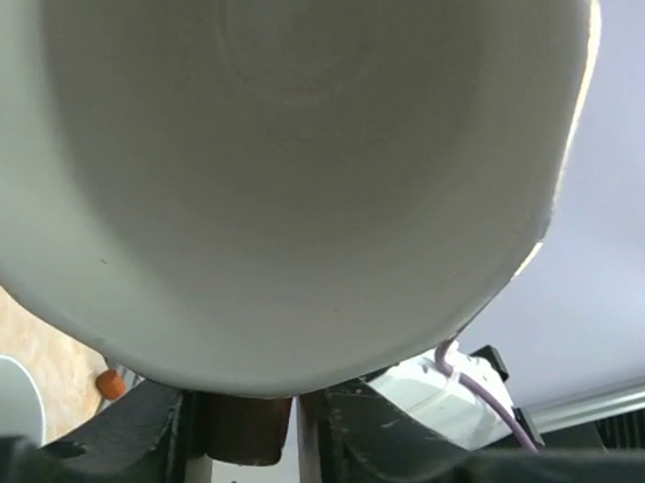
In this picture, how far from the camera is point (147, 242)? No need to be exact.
Point (147, 242) sits about 9 cm away.

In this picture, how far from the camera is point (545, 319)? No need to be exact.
Point (545, 319) sits about 90 cm away.

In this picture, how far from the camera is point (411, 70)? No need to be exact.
Point (411, 70) sits about 10 cm away.

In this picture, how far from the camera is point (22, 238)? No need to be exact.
Point (22, 238) sits about 8 cm away.

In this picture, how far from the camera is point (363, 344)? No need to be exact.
Point (363, 344) sits about 8 cm away.

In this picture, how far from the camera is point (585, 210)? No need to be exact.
Point (585, 210) sits about 85 cm away.

